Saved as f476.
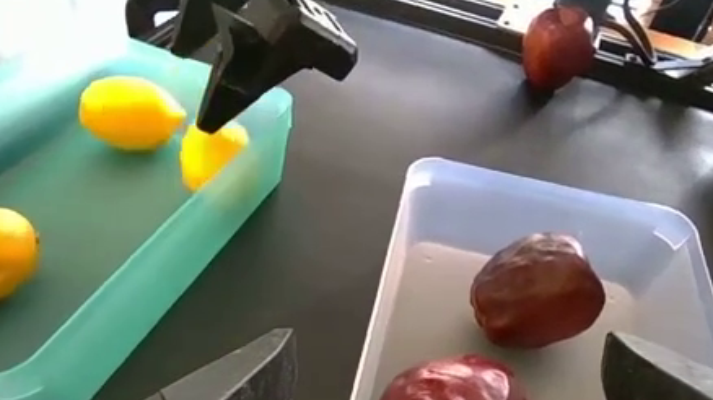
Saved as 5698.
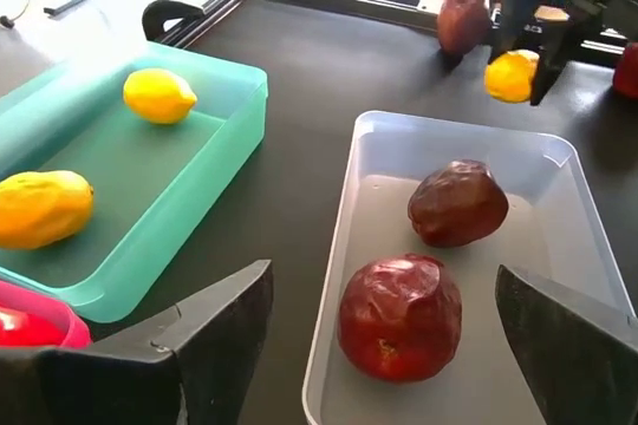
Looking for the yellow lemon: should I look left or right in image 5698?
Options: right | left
left
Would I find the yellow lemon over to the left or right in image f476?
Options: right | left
left
